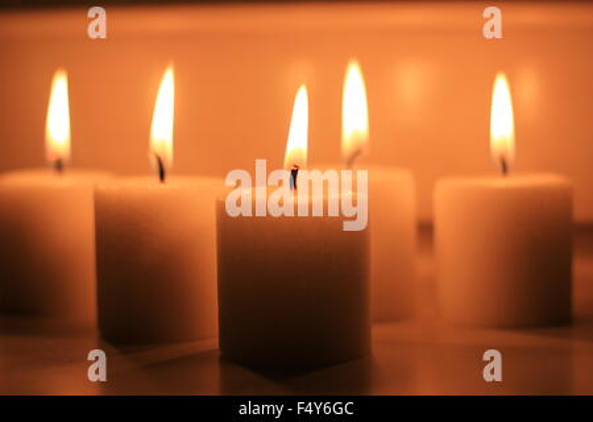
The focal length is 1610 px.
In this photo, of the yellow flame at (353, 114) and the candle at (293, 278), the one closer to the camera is the candle.
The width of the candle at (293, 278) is 1.9 inches.
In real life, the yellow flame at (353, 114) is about 1.6 inches long.
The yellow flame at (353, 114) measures 0.4 inches across.
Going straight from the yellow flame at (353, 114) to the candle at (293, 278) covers 4.3 inches.
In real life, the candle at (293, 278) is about 3.5 inches long.
